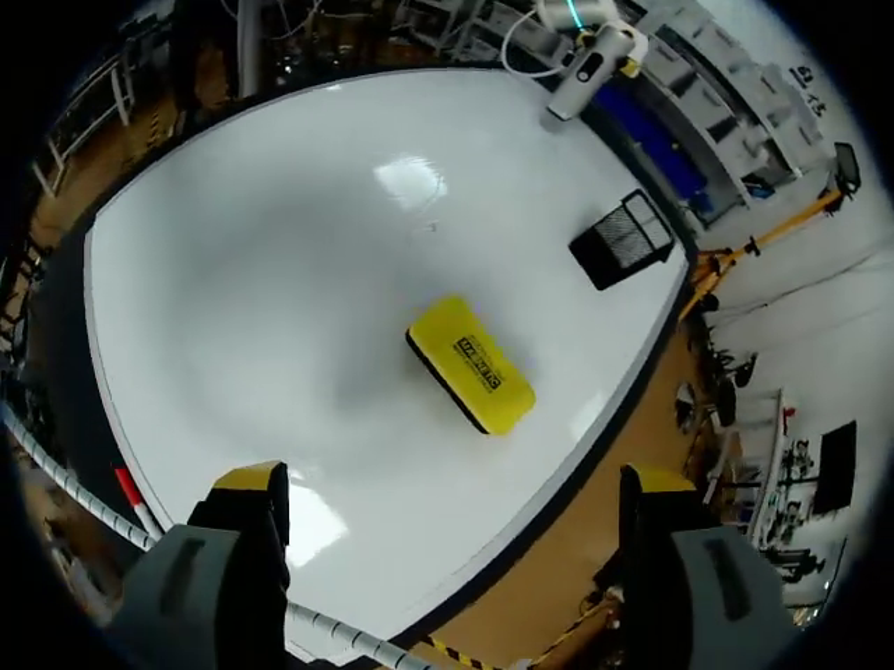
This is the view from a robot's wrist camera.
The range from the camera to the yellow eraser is 21.7 centimeters.
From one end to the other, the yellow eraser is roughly 10.9 centimeters.
